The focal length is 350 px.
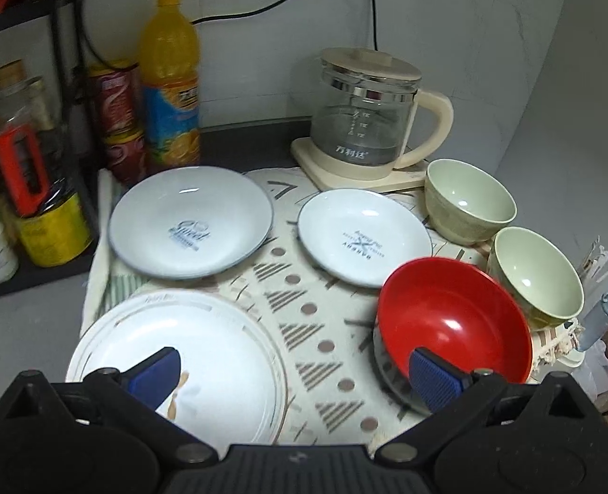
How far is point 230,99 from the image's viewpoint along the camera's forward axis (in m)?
0.534

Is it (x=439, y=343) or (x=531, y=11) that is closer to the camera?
(x=439, y=343)

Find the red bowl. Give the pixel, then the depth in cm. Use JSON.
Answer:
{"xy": [455, 323], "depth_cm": 35.5}

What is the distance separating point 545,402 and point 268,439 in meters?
0.231

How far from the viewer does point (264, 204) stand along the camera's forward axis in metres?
0.440

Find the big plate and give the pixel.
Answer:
(186, 353)

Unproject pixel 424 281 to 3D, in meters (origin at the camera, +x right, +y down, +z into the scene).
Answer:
(0.126, 0.035, 0.351)

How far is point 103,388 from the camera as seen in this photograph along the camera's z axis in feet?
0.254

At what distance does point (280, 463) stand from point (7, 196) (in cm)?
40.7

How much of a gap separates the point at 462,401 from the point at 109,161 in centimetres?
50.8

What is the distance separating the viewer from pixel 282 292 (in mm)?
385

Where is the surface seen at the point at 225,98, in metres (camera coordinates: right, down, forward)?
(-0.127, -0.244, 0.530)

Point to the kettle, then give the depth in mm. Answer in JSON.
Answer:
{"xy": [366, 117], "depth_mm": 450}

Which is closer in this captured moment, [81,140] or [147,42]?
[147,42]

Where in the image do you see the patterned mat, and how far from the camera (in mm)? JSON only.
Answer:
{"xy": [323, 323], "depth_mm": 364}

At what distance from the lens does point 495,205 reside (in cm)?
50.3

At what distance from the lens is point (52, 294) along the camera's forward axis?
339 millimetres

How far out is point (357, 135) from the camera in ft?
1.538

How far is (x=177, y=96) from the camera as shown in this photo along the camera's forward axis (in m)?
0.399

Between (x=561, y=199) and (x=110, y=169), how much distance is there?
1.164 m

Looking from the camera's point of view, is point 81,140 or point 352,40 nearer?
point 81,140
